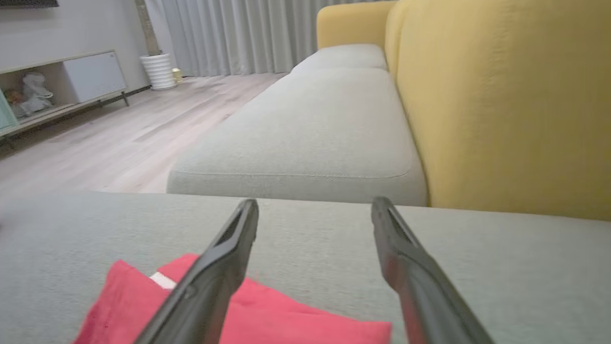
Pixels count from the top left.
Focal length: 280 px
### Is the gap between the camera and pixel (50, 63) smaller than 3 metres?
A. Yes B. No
A. Yes

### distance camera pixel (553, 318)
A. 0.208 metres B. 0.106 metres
A. 0.208 metres

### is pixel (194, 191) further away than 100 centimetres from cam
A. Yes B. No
B. No

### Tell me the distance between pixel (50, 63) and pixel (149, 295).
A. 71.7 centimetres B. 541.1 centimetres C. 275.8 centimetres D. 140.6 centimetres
C. 275.8 centimetres

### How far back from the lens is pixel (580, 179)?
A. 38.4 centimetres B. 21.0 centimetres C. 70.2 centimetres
A. 38.4 centimetres

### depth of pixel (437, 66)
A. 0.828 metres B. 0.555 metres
B. 0.555 metres

